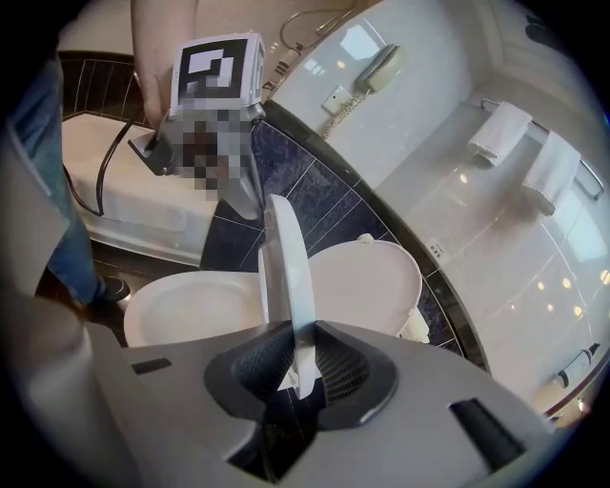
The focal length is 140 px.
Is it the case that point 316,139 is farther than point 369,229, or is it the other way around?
point 369,229

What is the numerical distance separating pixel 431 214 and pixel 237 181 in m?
0.61

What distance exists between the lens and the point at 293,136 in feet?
1.28

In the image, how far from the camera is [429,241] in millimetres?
425

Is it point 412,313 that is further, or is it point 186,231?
point 186,231

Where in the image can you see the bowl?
(191, 311)

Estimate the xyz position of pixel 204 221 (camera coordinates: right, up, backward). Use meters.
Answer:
(-0.457, 0.122, -0.566)

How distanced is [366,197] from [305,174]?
0.34 meters

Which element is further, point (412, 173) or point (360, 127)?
point (412, 173)

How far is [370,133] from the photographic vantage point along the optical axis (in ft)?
1.41

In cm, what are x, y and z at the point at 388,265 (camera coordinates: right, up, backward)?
(22.4, -4.6, -36.1)

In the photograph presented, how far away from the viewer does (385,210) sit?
0.58 m

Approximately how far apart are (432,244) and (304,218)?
0.55 m

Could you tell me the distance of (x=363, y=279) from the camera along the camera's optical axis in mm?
389

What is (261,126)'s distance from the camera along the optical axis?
0.34 meters

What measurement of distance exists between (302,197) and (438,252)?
562mm

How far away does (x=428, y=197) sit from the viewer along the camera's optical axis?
444 millimetres

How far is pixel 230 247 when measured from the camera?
700 mm
